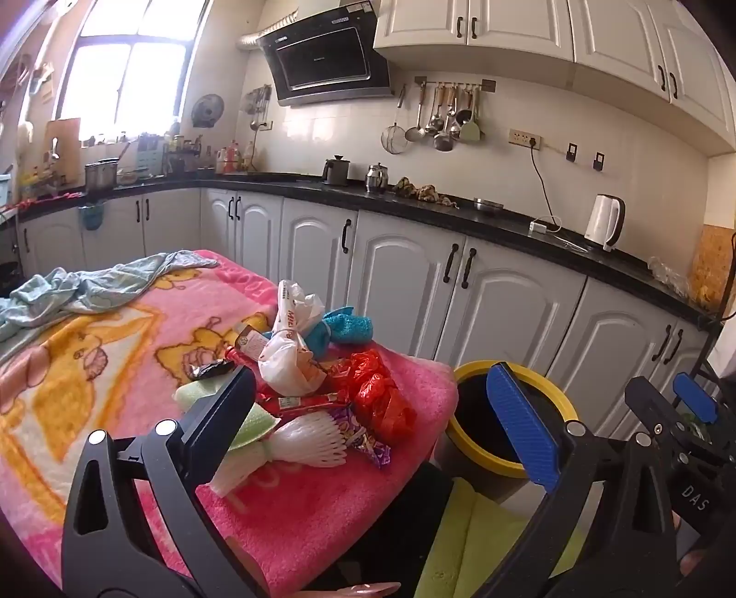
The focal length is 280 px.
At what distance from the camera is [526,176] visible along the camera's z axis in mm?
1086

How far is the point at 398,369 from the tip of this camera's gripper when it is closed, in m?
0.279

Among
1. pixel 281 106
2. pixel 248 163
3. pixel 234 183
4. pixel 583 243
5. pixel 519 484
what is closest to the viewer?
pixel 519 484

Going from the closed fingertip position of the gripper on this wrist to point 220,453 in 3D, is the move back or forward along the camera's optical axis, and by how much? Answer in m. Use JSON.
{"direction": "back", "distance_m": 0.056}

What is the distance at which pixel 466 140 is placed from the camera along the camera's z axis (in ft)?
3.890

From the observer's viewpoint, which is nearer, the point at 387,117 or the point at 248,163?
the point at 387,117

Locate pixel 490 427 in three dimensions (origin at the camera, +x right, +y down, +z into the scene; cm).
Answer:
(26.8, 29.5, 52.8)

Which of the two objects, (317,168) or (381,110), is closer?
(381,110)

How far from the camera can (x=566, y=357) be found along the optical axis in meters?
0.711

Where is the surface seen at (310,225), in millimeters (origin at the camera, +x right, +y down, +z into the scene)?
(-235, -271, 1112)

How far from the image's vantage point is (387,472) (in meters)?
0.238

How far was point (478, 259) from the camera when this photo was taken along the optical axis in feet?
2.624

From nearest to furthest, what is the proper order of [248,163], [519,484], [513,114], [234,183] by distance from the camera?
[519,484] → [513,114] → [234,183] → [248,163]

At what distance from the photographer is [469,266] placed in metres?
0.811

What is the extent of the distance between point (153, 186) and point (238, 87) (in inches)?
52.33

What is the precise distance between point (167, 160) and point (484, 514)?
2470mm

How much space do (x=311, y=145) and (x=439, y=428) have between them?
1829 mm

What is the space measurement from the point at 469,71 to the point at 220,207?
1.556 metres

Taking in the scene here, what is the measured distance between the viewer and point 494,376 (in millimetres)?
103

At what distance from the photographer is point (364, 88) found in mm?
1264

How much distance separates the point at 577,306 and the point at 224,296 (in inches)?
35.89

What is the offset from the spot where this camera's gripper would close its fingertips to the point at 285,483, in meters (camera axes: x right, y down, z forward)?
(-0.075, 0.140, 0.078)

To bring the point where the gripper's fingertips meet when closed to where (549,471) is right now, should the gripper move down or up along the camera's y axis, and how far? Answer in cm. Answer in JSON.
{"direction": "down", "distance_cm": 1.7}

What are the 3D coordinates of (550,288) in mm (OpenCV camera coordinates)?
(528, -13, 697)

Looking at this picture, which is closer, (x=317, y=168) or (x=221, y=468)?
(x=221, y=468)

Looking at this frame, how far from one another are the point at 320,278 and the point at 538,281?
81.9 centimetres

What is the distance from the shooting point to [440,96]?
116.1 centimetres
